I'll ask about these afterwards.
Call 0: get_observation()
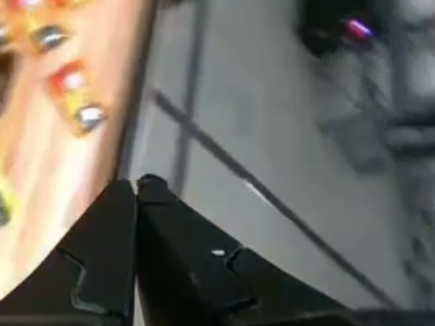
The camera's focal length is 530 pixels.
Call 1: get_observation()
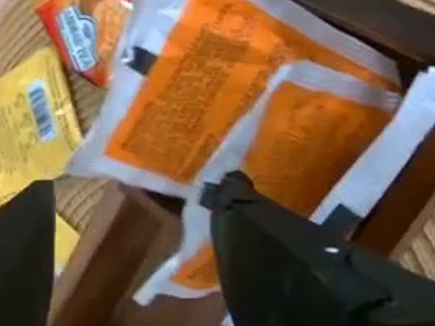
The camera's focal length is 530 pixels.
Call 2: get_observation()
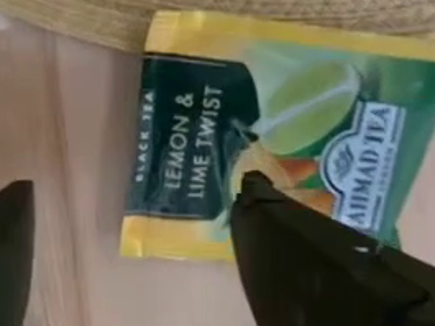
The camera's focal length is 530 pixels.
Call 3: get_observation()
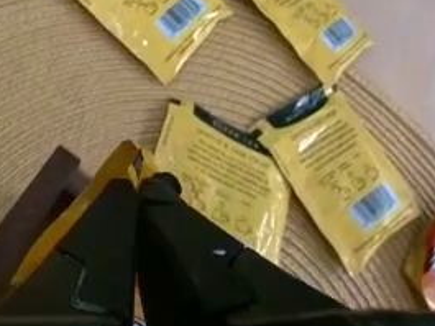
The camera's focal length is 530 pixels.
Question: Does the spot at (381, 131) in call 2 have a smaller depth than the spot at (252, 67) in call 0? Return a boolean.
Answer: True

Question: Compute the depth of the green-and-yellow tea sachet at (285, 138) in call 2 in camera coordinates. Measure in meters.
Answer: Approx. 0.14 m

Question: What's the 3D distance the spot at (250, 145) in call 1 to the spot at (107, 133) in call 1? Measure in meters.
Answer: Approx. 0.04 m

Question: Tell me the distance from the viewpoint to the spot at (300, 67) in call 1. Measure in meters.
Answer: Approx. 0.14 m

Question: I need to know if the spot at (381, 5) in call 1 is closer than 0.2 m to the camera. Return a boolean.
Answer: True

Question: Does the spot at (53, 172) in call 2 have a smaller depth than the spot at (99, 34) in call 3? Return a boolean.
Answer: True

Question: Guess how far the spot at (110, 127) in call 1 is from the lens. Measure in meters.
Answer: Approx. 0.14 m

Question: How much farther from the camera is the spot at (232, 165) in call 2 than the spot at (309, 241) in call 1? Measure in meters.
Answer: 0.06 m

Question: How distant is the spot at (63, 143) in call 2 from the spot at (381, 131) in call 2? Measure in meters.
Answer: Approx. 0.08 m

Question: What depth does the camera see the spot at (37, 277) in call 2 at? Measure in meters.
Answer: Approx. 0.15 m

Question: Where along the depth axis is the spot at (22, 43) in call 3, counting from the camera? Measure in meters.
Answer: Approx. 0.21 m

